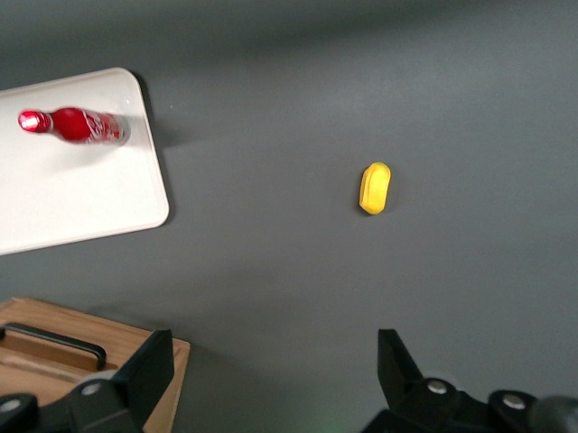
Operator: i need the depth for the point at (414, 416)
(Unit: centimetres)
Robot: I'd say 8.3 cm.
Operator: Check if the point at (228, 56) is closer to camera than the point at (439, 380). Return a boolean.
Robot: False
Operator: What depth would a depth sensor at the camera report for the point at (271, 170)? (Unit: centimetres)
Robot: 59.1 cm or so.
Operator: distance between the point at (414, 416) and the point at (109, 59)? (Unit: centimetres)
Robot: It's about 66.2 cm.
